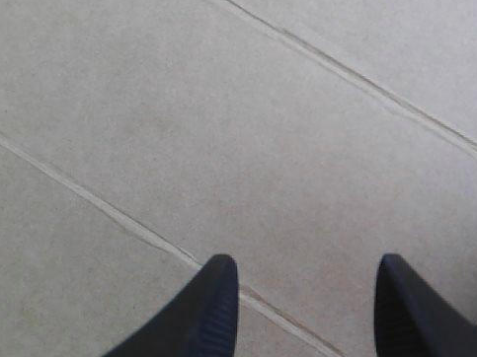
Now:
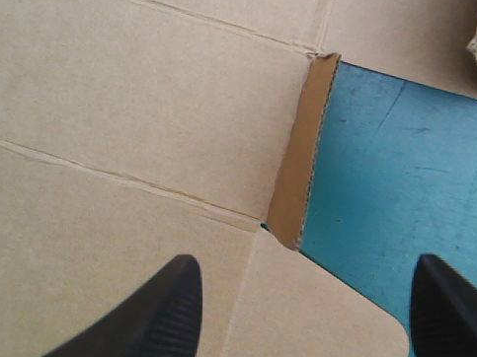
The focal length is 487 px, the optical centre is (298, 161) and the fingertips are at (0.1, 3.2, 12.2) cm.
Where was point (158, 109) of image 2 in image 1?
[314, 214]
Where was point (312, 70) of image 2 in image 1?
out of view
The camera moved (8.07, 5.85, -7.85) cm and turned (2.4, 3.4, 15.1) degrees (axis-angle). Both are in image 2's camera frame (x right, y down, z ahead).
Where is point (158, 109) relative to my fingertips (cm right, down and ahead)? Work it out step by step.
In image 1: (314, 214)
Lens distortion: small
Corrected for the turn = (314, 214) rotated by (-2.4, -3.4, -15.1) degrees = (301, 232)
Shift in x = 301 - 158 = 143 px
Pixels from centre = 301 - 298 = 3 px
Depth = (focal length · move right - pixels from centre · move ahead) / shift = (487 · 8.07 - 3 · (-7.85)) / 143 = (3930.09 - (-23.55)) / 143 = 3953.64 / 143 = 27.6 cm
Right of the camera = (x - centre x) · depth / focal length = (158 - 298) · 27.6 / 487 = -7.9 cm
Down from the camera = (y - centre y) · depth / focal length = (109 - 161) · 27.6 / 487 = -2.9 cm
From the fingertips = (right, down, depth) - fingertips = (-7.9, -2.9, 27.6) - (0.1, 3.2, 12.2) = (-8.0, -6.1, 15.4) cm
Is that point where the fingertips would close? no
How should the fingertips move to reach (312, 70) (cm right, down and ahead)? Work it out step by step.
In image 1: out of view, so can't triangulate
Depth ≈ 26.3 cm
Right of the camera = (x - centre x) · depth / focal length = (312 - 298) · 26.3 / 487 = 0.8 cm
Down from the camera = (y - centre y) · depth / focal length = (70 - 161) · 26.3 / 487 = -4.9 cm
From the fingertips = (right, down, depth) - fingertips = (0.8, -4.9, 26.3) - (0.1, 3.2, 12.2) = (0.7, -8.1, 14.1) cm
Is that point where the fingertips would close? no
